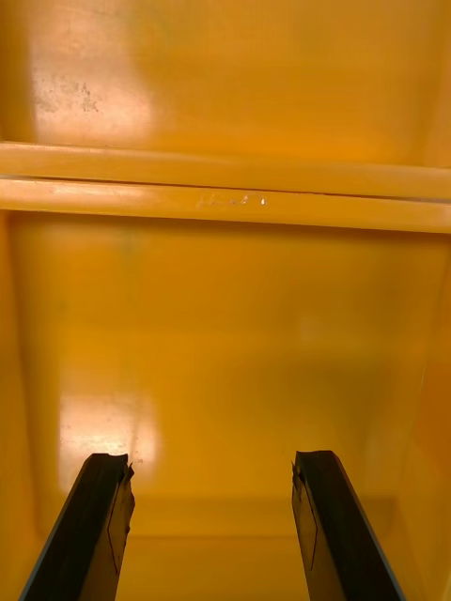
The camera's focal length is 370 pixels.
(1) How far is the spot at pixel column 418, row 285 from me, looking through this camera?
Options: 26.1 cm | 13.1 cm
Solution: 26.1 cm
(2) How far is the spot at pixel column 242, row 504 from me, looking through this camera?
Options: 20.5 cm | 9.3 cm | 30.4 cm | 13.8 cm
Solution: 30.4 cm
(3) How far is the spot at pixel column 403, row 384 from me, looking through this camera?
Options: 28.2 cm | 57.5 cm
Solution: 28.2 cm
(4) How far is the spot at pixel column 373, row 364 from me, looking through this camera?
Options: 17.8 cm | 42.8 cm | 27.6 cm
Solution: 27.6 cm
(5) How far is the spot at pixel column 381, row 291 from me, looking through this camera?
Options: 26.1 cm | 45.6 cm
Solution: 26.1 cm
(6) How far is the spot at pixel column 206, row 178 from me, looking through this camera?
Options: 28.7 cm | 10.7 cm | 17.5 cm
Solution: 17.5 cm
